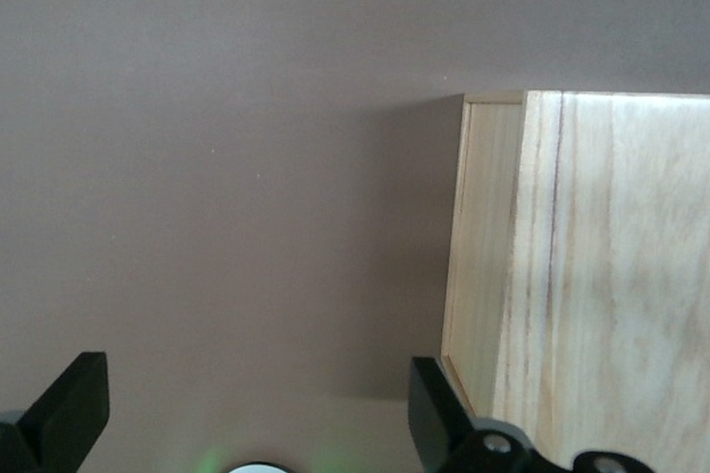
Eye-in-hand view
Input: With respect to the gripper, is the wooden box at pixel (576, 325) located on the left or on the right?
Output: Right.
Input: What forward distance along the tool axis separates the fingertips from the wooden box? Roughly is fine. Spell it out.
Output: Twenty-seven centimetres.
